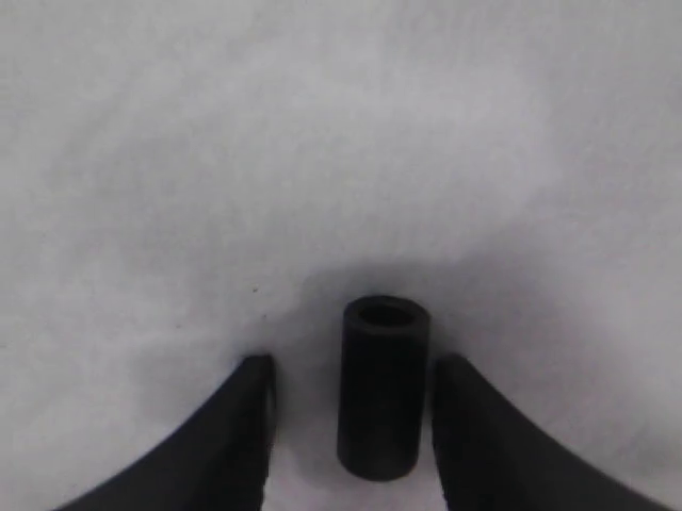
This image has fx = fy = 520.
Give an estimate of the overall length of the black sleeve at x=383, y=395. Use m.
Roughly 0.039 m
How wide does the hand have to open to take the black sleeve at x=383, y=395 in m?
Roughly 0.018 m
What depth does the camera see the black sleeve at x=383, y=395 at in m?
Roughly 0.106 m
